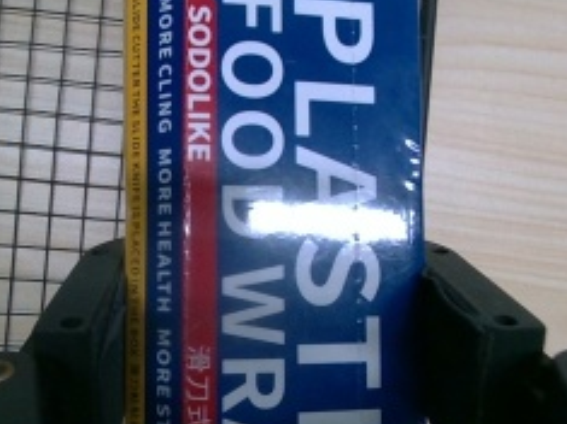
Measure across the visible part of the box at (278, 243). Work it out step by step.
Physical span ~ 4.9 cm
Edges: (129, 243), (421, 243)
Span in the image = 421 - 129 = 292 px
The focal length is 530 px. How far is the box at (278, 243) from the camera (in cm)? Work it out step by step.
Depth = focal length * physical span / span in the image = 530 * 4.9 / 292 = 8.9 cm
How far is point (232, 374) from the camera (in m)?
0.083
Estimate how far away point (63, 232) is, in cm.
20.5
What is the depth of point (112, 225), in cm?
20.7
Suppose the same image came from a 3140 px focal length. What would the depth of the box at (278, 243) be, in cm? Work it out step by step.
Depth = focal length * physical span / span in the image = 3140 * 4.9 / 292 = 52.7 cm
